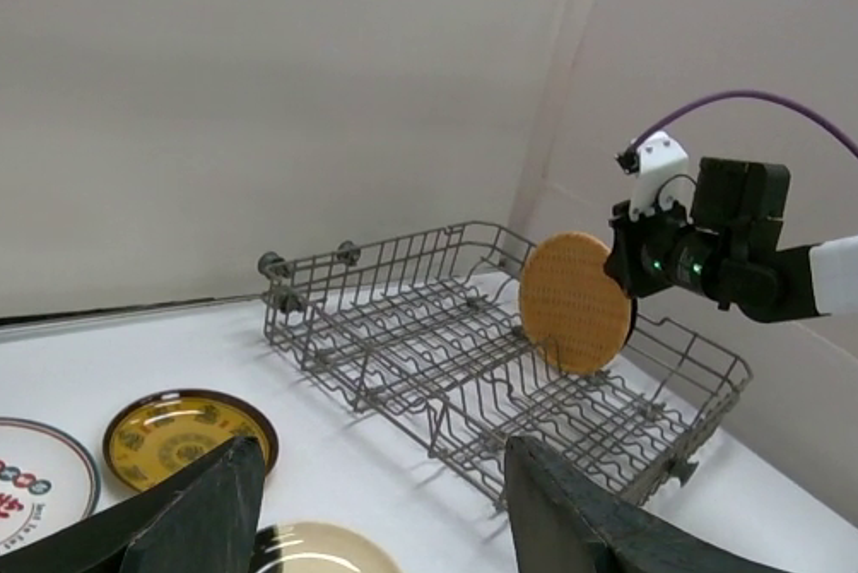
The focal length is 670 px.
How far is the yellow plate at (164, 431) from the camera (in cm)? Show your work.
Real size ≈ 14.7 cm
Edge pixels: (103, 448), (268, 423)
Size in the image = √((268 − 103)² + (448 − 423)²) = 167 px
Distance = focal length × real size ÷ size in the image = 670 × 14.7 ÷ 167 = 59.0 cm
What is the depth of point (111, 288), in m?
0.763
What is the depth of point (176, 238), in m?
0.776
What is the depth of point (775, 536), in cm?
70.4
